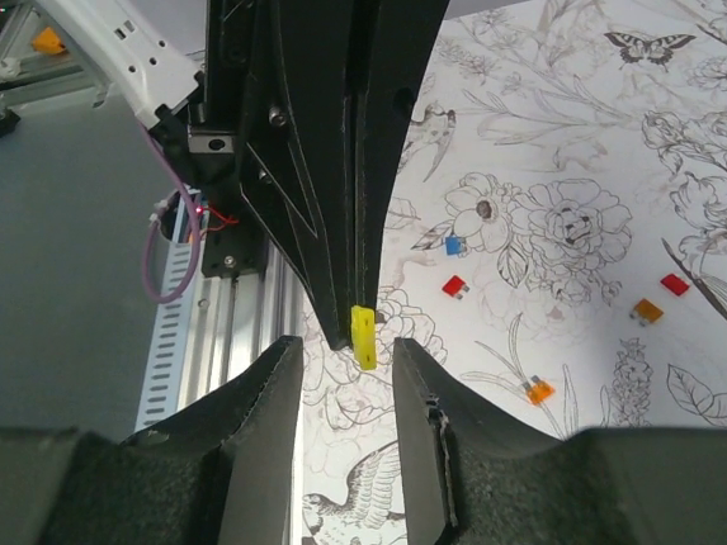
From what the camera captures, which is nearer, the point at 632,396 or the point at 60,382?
the point at 632,396

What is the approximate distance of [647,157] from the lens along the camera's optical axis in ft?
1.613

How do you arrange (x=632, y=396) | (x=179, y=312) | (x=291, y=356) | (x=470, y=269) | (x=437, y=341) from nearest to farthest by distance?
(x=291, y=356), (x=632, y=396), (x=437, y=341), (x=470, y=269), (x=179, y=312)

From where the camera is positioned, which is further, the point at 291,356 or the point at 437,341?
the point at 437,341

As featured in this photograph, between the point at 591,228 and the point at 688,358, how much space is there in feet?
0.454

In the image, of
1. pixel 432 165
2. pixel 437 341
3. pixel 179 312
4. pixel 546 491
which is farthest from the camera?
pixel 432 165

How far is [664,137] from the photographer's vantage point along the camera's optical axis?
1.642ft

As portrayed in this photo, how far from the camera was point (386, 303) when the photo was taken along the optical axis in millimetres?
468

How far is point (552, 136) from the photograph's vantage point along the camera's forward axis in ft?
1.744

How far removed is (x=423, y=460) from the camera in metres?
0.085

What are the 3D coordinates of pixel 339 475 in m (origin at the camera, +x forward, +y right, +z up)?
(0.394, -0.019, -0.163)

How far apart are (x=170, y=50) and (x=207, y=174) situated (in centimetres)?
12.7

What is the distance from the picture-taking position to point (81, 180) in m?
0.659

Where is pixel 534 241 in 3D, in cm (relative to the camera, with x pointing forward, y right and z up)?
(46.9, 16.0, 2.9)

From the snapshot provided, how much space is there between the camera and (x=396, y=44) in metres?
0.147

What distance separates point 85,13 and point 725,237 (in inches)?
22.02

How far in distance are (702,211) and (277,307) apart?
1.316 feet

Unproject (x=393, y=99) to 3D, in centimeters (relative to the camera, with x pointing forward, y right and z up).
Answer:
(15.5, 0.9, 5.3)

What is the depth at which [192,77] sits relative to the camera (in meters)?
0.443

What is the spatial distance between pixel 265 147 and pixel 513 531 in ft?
0.520

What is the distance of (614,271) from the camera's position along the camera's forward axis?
43.6 centimetres

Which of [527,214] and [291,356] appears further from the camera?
[527,214]

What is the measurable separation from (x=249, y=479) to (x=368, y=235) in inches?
4.10
